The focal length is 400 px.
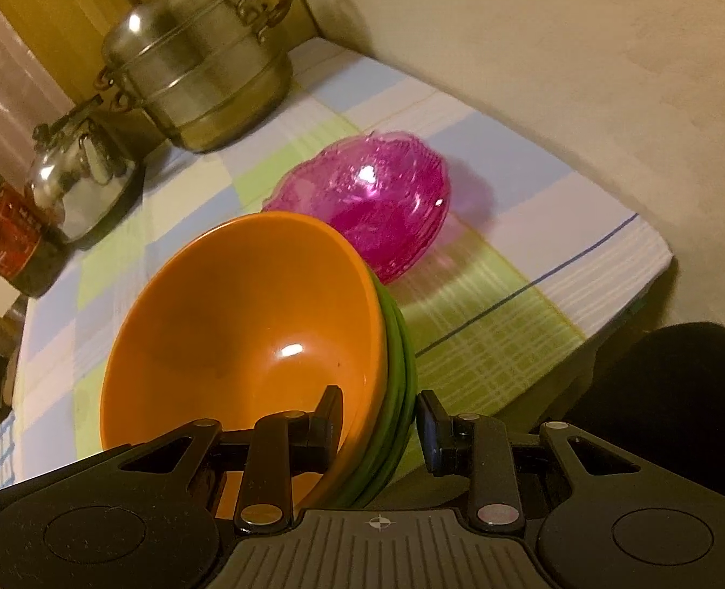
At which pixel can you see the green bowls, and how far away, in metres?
[397, 387], 0.119 metres

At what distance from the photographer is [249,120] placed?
0.585 meters

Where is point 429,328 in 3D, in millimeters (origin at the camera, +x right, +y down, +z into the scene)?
(52, 26, 309)

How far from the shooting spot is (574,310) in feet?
0.881

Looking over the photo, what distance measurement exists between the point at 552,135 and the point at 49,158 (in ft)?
2.575

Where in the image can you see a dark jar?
(2, 236)

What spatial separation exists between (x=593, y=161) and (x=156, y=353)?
14.46 inches

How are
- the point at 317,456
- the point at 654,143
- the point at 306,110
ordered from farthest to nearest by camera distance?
the point at 306,110, the point at 654,143, the point at 317,456

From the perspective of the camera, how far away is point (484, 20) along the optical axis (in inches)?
12.17

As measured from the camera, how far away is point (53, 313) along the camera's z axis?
0.596 m

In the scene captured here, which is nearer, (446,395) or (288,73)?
(446,395)

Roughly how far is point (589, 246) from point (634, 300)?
5.8 centimetres

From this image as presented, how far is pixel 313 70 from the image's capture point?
652 millimetres

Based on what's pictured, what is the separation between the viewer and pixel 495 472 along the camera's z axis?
0.225 ft

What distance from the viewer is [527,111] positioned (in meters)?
0.354

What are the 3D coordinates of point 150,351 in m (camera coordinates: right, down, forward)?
(-0.103, 0.027, 0.176)

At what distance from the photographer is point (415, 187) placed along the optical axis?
1.107 feet

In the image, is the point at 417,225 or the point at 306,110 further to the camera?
the point at 306,110

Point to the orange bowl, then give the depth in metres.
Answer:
(240, 333), 0.198 metres

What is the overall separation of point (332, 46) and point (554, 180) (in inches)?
22.55
